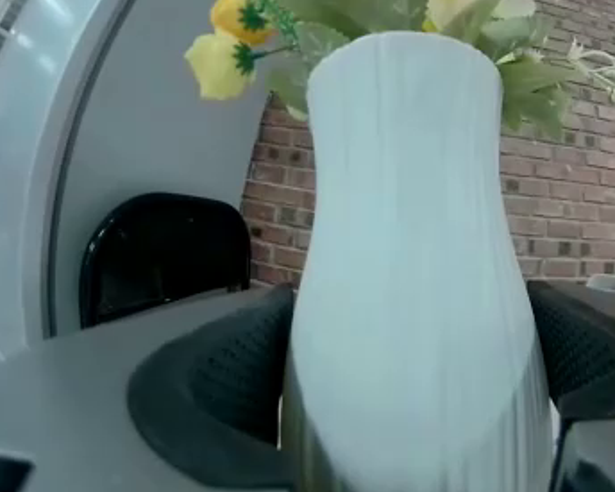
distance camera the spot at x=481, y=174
around 5.8 centimeters
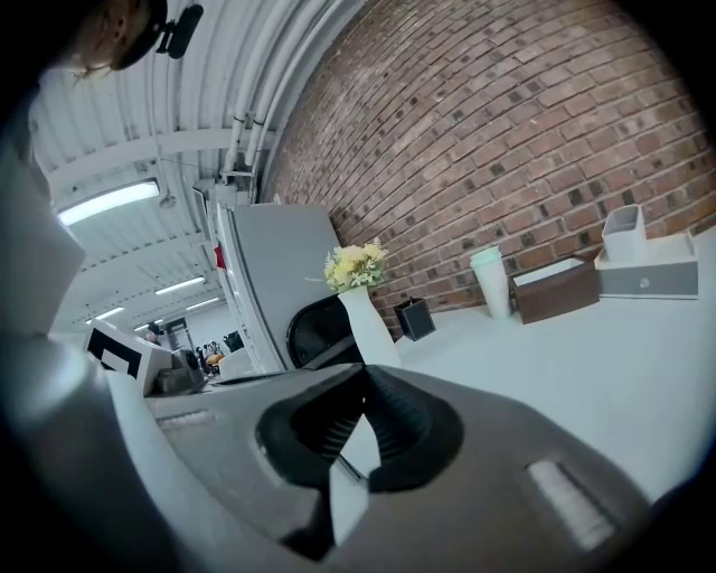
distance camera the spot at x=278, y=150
around 138.7 centimeters
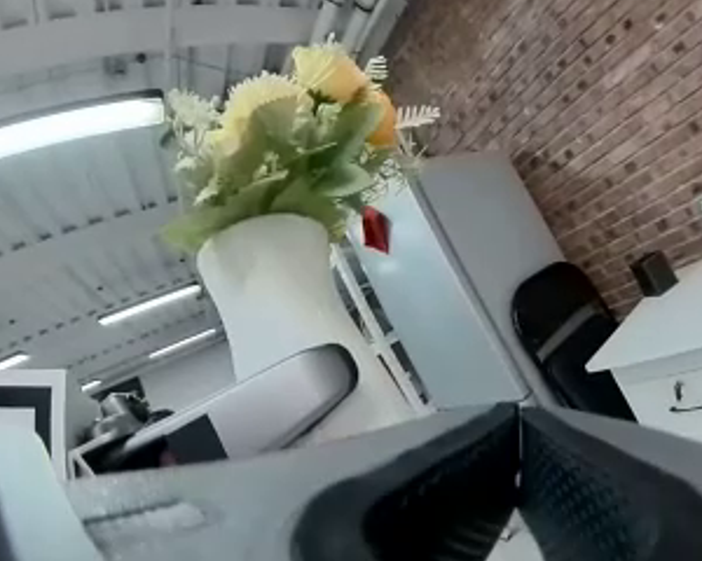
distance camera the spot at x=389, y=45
around 191.1 centimeters
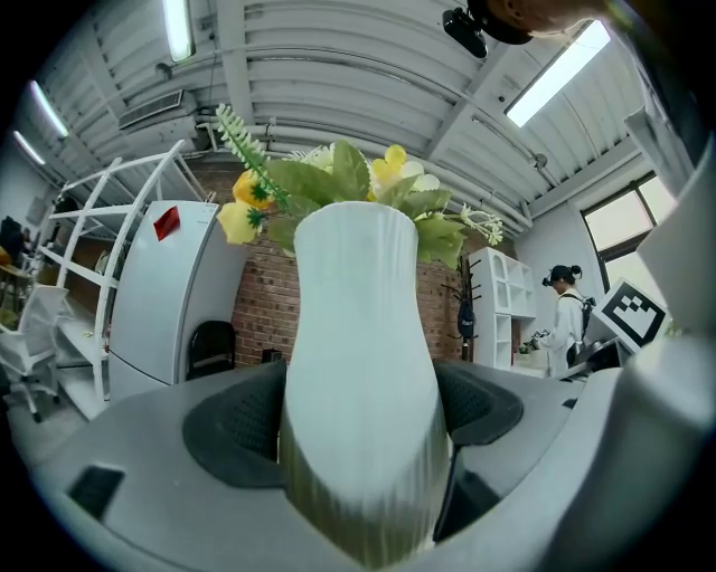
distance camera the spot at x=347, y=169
around 7.6 centimeters
